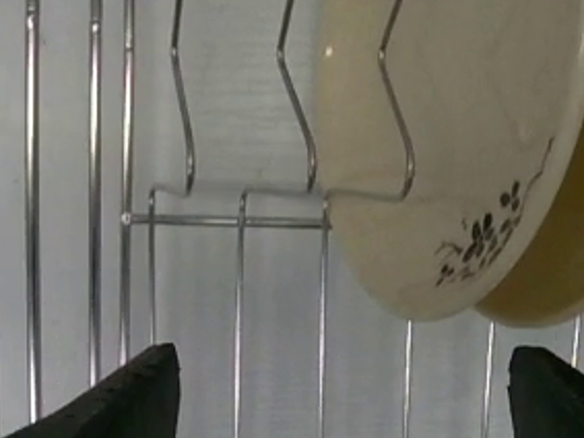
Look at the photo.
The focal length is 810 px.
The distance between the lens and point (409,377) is 0.304 metres.
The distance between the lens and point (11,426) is 0.314 metres.
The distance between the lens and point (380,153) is 0.256 metres.
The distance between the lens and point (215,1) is 0.299 metres.
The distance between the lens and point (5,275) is 0.310 metres.
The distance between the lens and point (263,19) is 0.298 metres.
